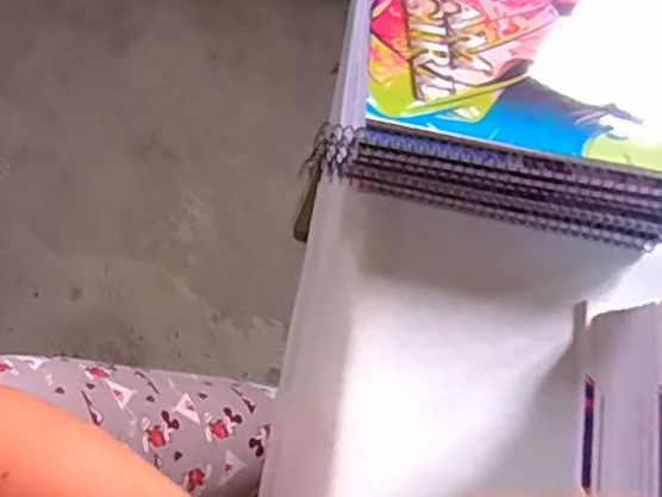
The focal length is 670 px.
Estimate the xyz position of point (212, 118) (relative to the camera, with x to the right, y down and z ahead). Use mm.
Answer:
(-232, -252, 1269)

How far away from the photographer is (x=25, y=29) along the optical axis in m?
1.211

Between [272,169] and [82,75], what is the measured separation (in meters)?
0.420

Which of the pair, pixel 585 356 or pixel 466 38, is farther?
pixel 585 356

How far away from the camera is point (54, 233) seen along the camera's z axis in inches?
44.35

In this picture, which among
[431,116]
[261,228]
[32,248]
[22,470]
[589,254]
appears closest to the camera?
[22,470]

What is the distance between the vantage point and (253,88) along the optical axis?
129.6 cm

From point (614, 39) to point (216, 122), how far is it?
0.947 meters

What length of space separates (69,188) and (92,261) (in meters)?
0.154

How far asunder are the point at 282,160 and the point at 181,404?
2.574 feet

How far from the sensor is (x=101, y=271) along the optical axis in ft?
3.734

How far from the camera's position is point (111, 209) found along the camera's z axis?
45.30 inches

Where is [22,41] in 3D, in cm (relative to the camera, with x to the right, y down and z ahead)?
(-61.6, -41.2, 120.7)

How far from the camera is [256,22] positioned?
1.312m

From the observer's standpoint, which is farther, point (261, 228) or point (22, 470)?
point (261, 228)

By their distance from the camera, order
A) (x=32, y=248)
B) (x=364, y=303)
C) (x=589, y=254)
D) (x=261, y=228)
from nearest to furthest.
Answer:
(x=364, y=303)
(x=589, y=254)
(x=32, y=248)
(x=261, y=228)

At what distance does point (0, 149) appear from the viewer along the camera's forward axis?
1.165 metres

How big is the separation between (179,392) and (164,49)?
0.903m

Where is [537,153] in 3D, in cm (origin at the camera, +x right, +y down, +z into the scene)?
(10.4, -5.2, 38.1)

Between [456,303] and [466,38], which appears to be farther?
[456,303]

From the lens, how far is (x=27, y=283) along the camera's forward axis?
1.108 metres

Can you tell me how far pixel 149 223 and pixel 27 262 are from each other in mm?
227

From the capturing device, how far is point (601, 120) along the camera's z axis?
0.390m
